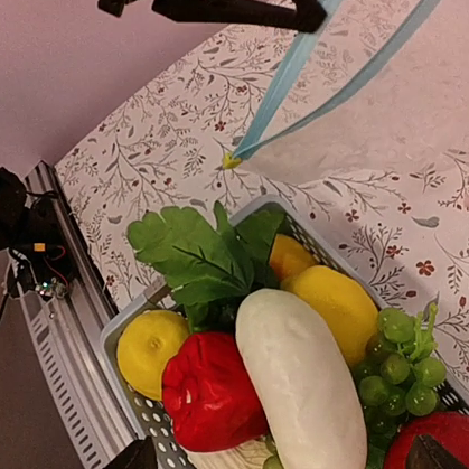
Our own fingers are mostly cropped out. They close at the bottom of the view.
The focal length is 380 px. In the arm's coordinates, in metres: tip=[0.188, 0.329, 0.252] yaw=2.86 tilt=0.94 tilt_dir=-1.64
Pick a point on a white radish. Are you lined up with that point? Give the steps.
White radish: pixel (294, 365)
Going straight down, the gripper lands at: (332, 448)
Error right in the picture ≈ -0.016 m
Error up in the picture ≈ 0.043 m
Picture right, in the arm's axes = (cos(yaw), sin(yaw)) = (cos(2.86), sin(2.86)) = (-0.961, 0.278)
Picture up, in the arm's axes = (-sin(yaw), cos(yaw)) = (-0.278, -0.961)
Move = error right * picture right + error up * picture up = -0.016 * (-0.961, 0.278) + 0.043 * (-0.278, -0.961) = (0.003, -0.046) m
Target = tip + move = (0.188, 0.329) + (0.003, -0.046) = (0.191, 0.283) m
Length of the move = sqrt(0.003^2 + (-0.046)^2) = 0.046 m
Lined up (within 0.02 m)? 0.046 >= 0.02, so no
